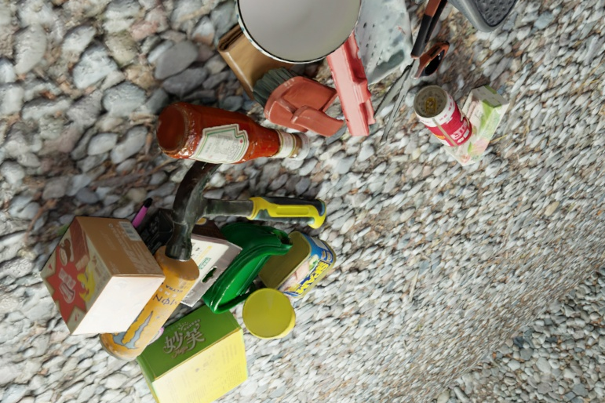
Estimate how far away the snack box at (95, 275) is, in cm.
80.5
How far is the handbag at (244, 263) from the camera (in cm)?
100.7
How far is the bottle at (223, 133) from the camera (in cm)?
79.8
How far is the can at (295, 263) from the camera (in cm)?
111.8
